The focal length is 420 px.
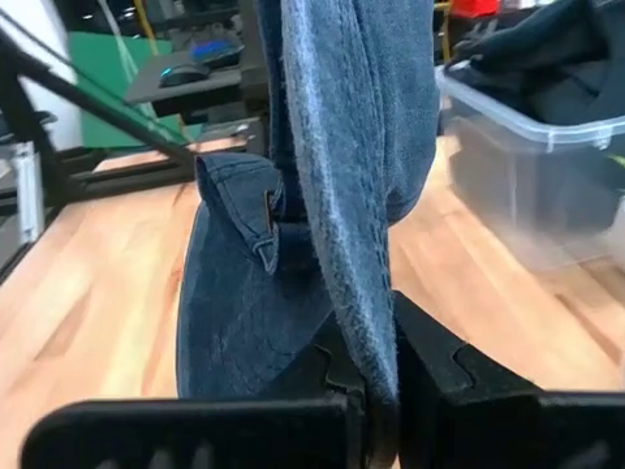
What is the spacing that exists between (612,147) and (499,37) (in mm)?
203

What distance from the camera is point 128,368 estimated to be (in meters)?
0.377

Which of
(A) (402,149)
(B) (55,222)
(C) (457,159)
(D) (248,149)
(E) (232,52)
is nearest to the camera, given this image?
(A) (402,149)

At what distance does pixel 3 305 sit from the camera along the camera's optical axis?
1.613ft

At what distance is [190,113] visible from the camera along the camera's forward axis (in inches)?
42.43

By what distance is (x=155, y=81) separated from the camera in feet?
3.675

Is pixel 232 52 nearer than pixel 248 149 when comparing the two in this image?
No

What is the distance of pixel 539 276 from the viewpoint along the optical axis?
1.263 ft

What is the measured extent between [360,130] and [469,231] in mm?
419

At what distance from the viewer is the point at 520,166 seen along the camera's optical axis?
0.353 m

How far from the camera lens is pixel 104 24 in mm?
3293

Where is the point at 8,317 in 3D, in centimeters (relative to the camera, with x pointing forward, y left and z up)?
(47.1, 32.8, -9.0)

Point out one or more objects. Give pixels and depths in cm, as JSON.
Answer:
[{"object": "fabric", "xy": [349, 171], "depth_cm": 7.7}]

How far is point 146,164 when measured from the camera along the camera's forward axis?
73.6 centimetres

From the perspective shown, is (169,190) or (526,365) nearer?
(526,365)

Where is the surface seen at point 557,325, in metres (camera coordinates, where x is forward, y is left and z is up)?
(0.334, -0.203, -0.075)

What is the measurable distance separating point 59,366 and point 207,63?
912 mm

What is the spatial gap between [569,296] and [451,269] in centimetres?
10.8
